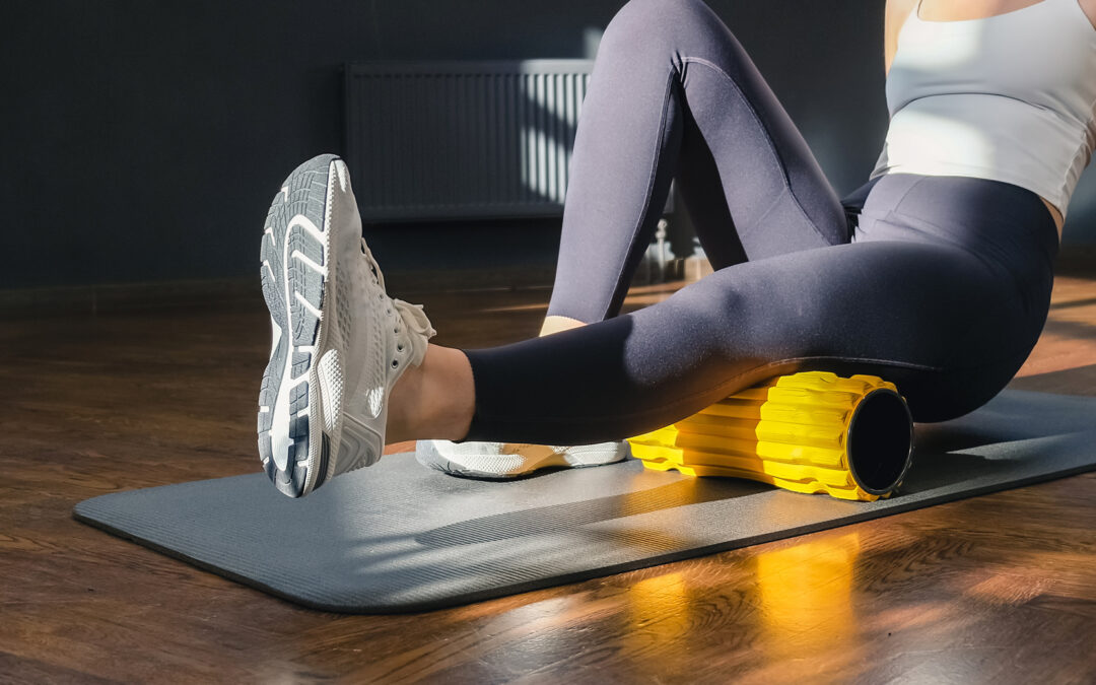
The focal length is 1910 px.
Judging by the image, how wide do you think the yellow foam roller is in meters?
Looks like 0.12m.
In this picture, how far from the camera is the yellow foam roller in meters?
Somewhere near 1.93m.
